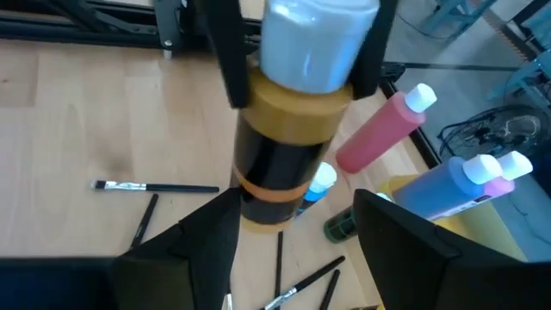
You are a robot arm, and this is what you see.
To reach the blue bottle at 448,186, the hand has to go right.
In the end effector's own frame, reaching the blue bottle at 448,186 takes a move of 181 mm right, 86 mm down and 178 mm forward.
